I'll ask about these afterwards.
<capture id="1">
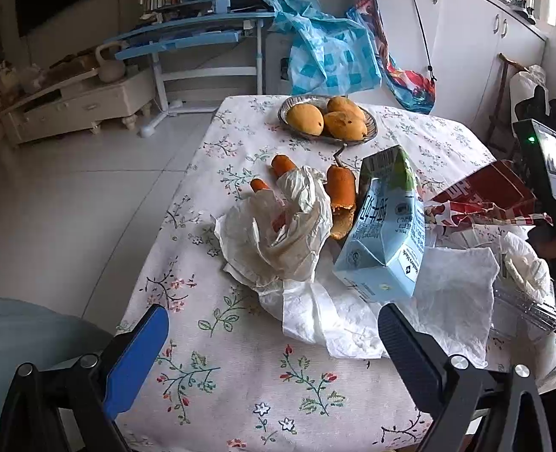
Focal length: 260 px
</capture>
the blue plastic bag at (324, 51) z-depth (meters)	0.92
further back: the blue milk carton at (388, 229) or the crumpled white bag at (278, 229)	crumpled white bag
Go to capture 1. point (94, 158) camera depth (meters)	1.11
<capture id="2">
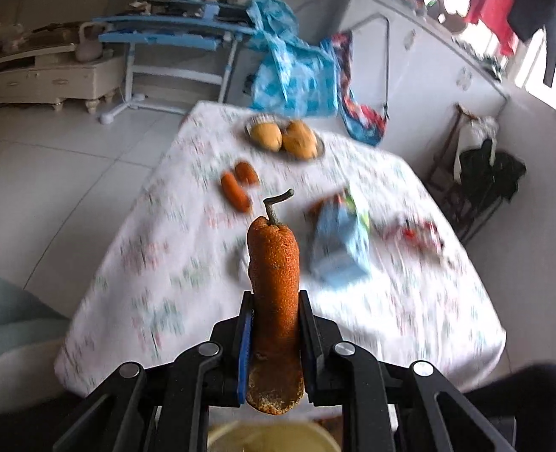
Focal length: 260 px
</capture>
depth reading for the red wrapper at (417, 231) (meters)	0.30
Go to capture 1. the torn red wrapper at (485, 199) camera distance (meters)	0.15
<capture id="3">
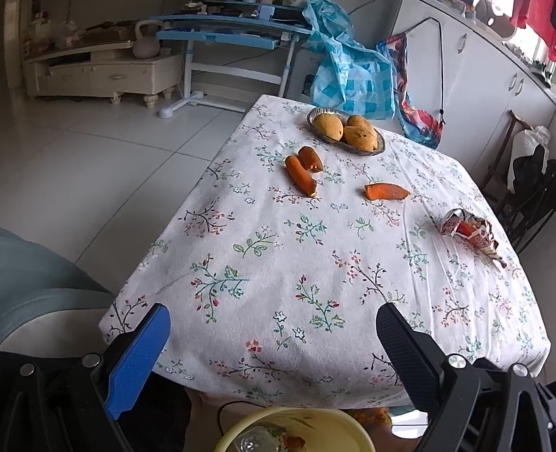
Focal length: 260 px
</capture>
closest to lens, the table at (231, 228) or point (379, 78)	table at (231, 228)
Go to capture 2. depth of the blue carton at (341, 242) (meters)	0.23
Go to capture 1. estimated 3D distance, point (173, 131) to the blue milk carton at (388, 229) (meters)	1.36
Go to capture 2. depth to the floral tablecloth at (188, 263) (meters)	0.22
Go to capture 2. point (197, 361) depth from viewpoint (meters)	0.07
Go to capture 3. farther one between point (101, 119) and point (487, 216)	point (101, 119)
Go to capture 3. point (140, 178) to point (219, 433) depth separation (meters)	0.49
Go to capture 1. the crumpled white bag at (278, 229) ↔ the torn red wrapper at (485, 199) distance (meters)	0.16
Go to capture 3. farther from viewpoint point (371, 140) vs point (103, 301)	point (371, 140)
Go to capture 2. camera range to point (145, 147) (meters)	1.05
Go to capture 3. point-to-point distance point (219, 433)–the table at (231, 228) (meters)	0.48
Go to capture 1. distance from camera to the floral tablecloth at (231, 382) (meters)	0.14
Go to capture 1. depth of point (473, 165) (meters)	0.33
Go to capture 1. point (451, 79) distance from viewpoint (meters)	0.98
